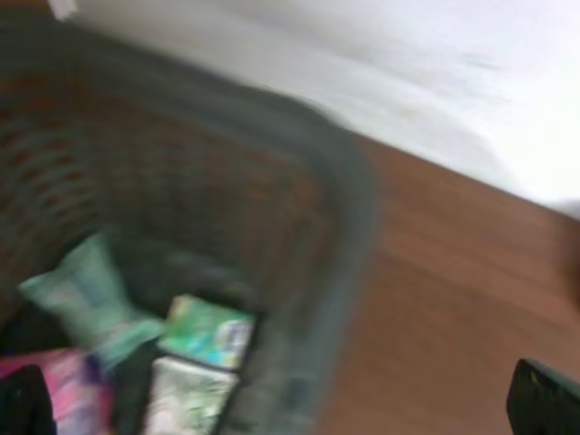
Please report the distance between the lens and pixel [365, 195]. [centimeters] 26.1 cm.
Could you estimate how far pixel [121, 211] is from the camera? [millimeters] 472 mm.
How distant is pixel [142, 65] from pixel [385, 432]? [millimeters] 417 mm.
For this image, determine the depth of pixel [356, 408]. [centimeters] 48.7 cm.
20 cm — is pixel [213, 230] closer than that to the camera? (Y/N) N.
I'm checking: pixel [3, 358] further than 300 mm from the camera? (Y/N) Y.
